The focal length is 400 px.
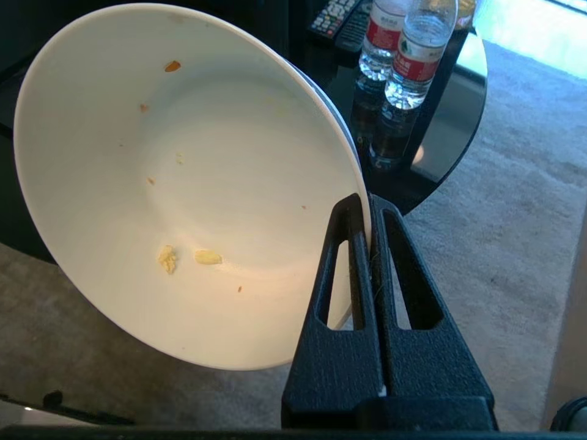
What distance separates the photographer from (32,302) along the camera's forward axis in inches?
35.97

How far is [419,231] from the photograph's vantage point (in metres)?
1.00

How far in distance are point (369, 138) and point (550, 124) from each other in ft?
3.17

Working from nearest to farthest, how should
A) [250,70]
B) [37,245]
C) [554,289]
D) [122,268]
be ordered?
1. [250,70]
2. [122,268]
3. [37,245]
4. [554,289]

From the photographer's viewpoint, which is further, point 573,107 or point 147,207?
point 573,107

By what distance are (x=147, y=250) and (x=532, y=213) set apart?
1.12m

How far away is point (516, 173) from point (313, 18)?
30.18 inches

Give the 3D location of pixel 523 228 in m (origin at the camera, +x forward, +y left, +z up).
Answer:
(1.010, -0.623, -0.023)

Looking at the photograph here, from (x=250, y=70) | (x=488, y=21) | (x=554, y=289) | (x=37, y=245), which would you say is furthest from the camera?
(x=488, y=21)

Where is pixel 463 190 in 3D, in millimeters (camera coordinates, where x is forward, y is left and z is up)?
(1068, -477, 83)

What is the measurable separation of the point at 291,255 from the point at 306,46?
1.949 ft

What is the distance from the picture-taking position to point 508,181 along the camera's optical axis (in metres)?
1.09

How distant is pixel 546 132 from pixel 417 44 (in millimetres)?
937

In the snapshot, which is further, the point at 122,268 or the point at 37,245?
the point at 37,245

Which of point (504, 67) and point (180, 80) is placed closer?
point (180, 80)

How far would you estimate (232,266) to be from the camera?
7.43 inches

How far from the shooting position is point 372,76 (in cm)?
62.5

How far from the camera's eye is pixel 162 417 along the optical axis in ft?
2.60

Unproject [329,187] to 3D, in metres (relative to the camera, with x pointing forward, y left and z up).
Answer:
(0.160, -0.015, 0.013)

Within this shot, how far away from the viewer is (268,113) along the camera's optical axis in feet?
0.51

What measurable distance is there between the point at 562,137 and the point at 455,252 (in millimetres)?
605

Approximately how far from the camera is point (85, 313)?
35.38 inches

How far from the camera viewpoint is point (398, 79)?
56.6 centimetres
